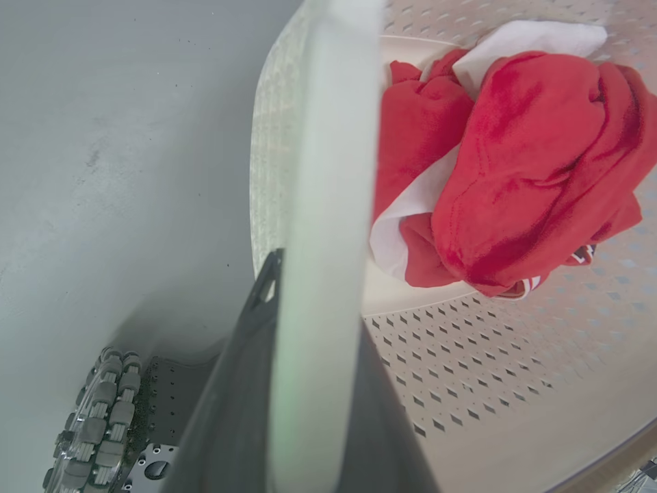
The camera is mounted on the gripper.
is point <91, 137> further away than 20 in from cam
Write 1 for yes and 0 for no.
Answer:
0
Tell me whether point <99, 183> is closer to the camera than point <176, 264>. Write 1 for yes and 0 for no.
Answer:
1
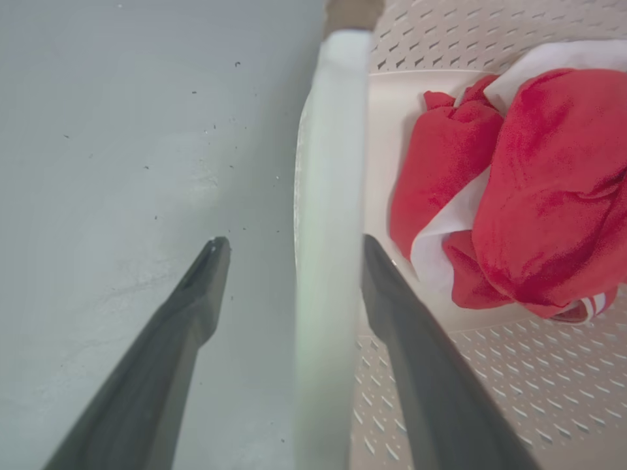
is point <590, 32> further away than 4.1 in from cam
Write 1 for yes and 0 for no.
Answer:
1
